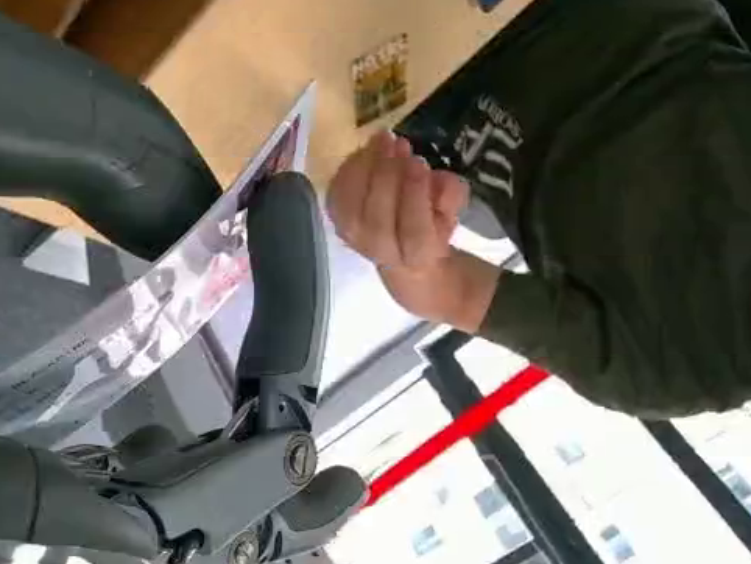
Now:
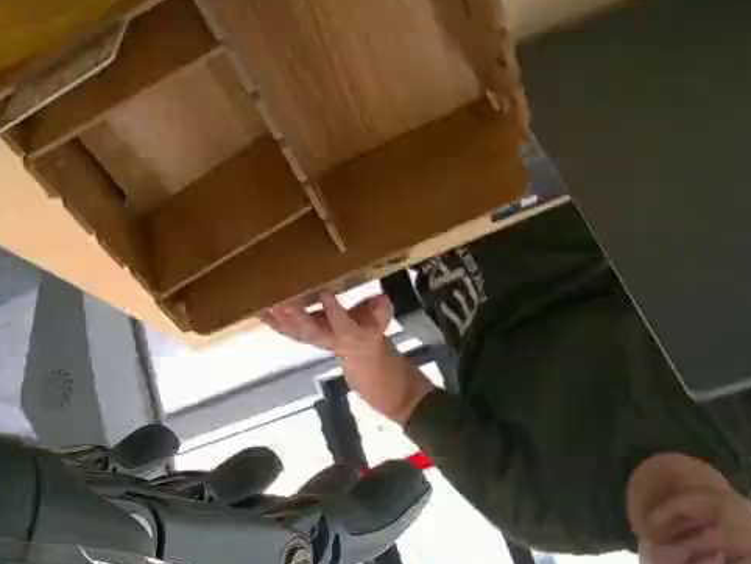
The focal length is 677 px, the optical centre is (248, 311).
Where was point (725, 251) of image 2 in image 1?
out of view
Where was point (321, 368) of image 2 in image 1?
[418, 336]
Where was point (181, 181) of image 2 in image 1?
out of view
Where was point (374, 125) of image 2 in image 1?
out of view
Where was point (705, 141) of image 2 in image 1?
out of view
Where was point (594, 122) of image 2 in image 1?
out of view
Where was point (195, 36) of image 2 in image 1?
out of view
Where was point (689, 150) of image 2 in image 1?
out of view
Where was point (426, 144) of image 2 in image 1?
out of view
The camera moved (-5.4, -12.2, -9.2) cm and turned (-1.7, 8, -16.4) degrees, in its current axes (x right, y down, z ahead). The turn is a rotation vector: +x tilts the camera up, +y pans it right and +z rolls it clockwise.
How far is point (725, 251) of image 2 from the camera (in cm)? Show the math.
Same point in image 1: out of view, so can't triangulate
Depth by eye: about 33.0 cm
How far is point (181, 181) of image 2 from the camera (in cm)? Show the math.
Same point in image 1: out of view, so can't triangulate
Depth by eye: about 37.1 cm
